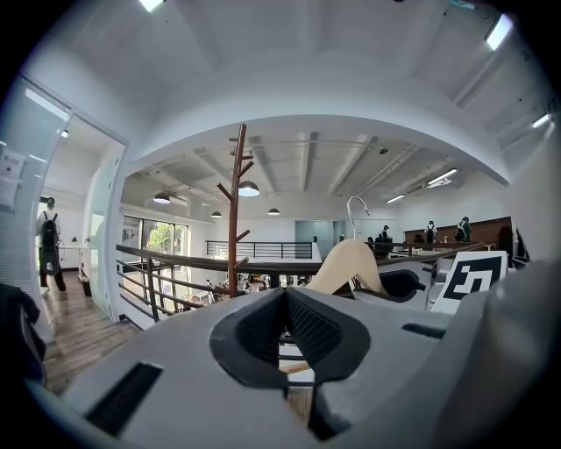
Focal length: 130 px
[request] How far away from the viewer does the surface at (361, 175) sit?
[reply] About 4.30 metres
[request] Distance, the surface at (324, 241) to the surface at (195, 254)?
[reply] About 6.71 metres
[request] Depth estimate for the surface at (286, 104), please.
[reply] About 0.97 metres
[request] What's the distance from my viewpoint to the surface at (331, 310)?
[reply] About 0.07 metres
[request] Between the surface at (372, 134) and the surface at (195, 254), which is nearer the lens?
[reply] The surface at (372, 134)
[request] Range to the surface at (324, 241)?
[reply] About 6.53 metres
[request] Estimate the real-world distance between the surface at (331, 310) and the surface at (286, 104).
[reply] About 1.45 metres
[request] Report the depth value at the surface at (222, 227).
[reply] About 6.81 metres
